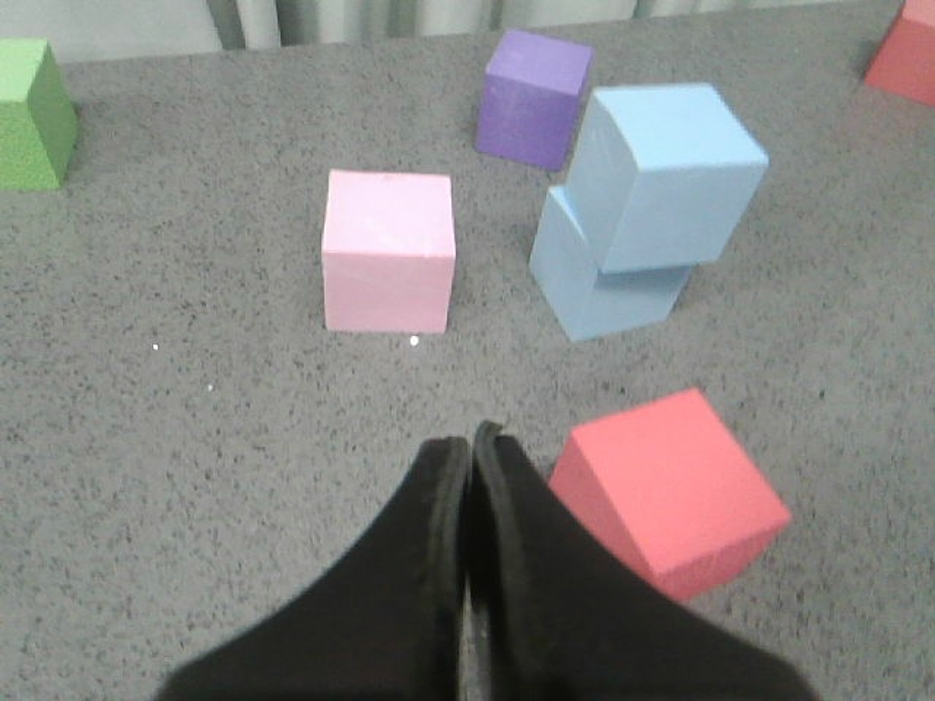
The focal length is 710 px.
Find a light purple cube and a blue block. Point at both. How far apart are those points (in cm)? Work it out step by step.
Light purple cube: at (536, 73), depth ≈ 44.5 cm
Blue block: at (595, 303), depth ≈ 36.1 cm
Difference in the image plane ≈ 14.5 cm
Depth difference = 44.5 − 36.1 = 8.4 cm
Total distance = √(difference in the image plane² + depth difference²) = √(14.5² + 8.4²) = 16.8 cm
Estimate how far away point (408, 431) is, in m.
0.338
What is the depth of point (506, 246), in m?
0.427
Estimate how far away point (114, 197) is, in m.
0.421
